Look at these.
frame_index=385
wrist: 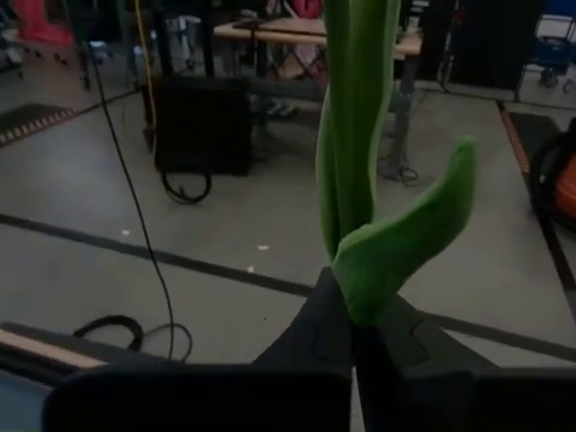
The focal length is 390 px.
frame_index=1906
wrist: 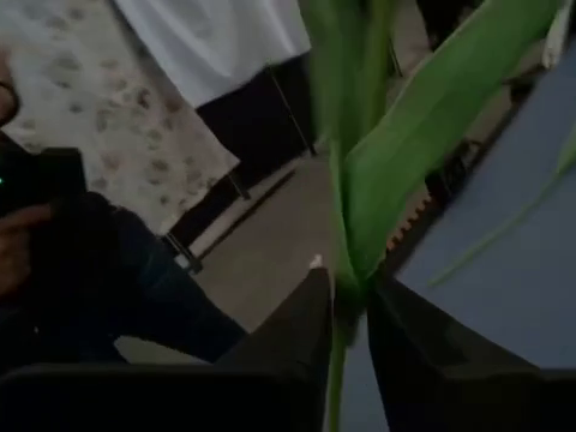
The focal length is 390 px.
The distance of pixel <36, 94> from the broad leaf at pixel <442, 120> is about 2.06 m.
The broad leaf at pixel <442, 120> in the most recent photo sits 0.10 m from the camera.
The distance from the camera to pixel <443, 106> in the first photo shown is 3.93 m.
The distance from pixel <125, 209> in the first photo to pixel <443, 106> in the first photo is 3.22 m.
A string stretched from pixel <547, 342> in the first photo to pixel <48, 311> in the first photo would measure 2.00 m.
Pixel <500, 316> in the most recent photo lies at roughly 0.31 m from the camera.
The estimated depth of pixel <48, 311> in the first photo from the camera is 1.62 m.
